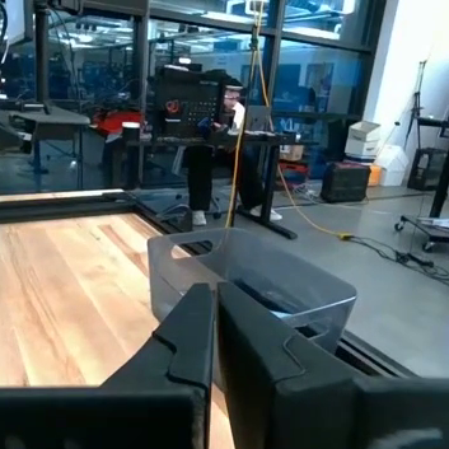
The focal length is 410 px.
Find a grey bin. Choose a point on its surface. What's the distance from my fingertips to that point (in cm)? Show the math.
Where the fingertips would meet: pixel (215, 301), depth ≈ 10.9 cm
Grey bin: pixel (308, 297), depth ≈ 43.9 cm
Forward = object depth - fingertip depth = 43.9 - 10.9 = 33.0 cm
Right of the fingertips ≈ 13.1 cm
Down from the fingertips ≈ 5.2 cm
Straight-line distance = √(forward² + right² + down²) = √(33.0² + 13.1² + 5.2²) = 35.9 cm
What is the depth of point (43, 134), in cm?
110.8
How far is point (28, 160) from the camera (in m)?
3.83
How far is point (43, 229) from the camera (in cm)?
70.2
